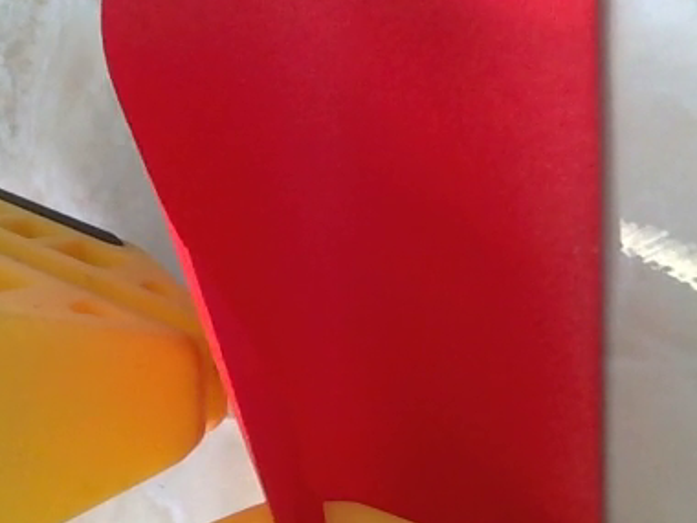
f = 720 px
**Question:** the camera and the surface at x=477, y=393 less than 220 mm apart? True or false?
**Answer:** true

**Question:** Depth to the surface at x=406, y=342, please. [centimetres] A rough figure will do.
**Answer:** 10 cm

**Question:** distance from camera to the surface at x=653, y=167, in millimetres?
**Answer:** 83 mm

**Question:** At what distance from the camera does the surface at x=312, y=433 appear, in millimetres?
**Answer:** 101 mm

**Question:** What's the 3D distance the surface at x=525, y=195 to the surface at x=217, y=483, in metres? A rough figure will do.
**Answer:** 0.09 m

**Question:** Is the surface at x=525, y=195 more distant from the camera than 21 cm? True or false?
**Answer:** false

